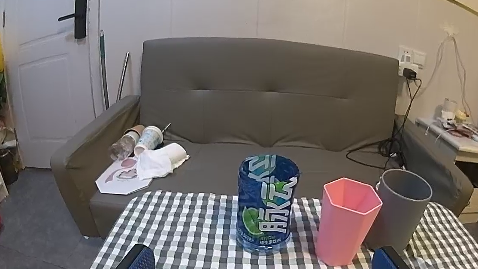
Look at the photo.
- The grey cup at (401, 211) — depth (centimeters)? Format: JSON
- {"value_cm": 27.8}
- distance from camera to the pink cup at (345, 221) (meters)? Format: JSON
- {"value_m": 0.265}
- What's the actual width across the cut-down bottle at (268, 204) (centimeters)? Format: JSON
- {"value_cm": 6.1}
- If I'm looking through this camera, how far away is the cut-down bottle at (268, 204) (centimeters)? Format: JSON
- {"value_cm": 27.8}
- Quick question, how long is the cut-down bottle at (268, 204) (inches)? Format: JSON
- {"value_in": 4.7}
